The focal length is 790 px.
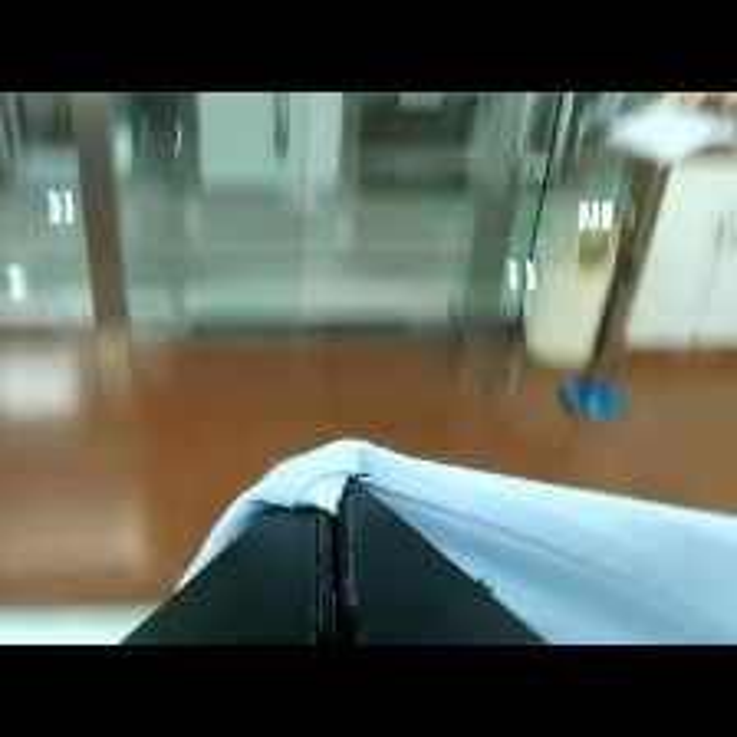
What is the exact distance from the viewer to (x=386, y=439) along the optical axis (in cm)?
202.4

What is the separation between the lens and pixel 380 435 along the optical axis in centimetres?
203.4

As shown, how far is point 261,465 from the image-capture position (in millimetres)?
1890
